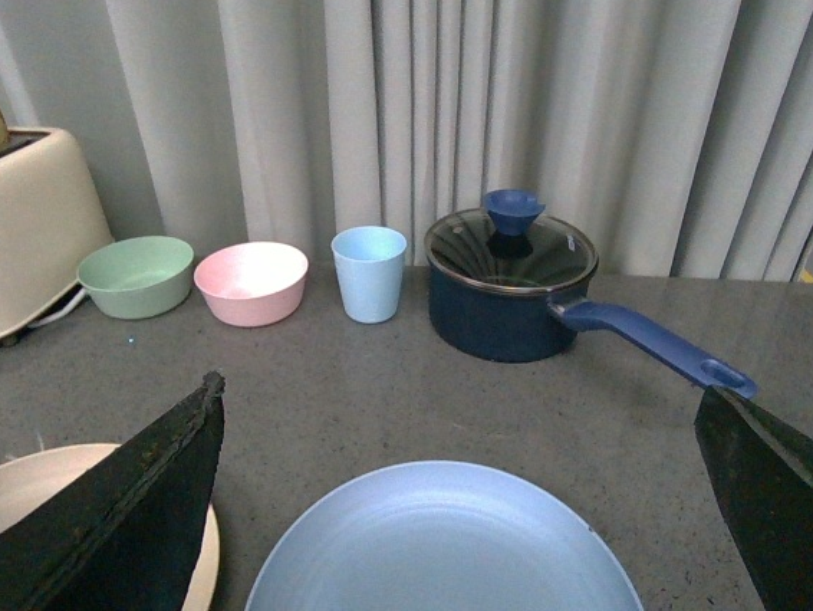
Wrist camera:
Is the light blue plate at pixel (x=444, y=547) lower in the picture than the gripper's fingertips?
yes
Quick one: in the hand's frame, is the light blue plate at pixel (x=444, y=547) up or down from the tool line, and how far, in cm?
26.7 down
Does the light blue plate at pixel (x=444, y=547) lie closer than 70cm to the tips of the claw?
yes
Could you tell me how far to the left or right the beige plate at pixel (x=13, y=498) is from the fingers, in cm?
27.4 left
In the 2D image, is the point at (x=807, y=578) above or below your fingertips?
below
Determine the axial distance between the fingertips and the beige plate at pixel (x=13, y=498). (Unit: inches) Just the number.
7.0
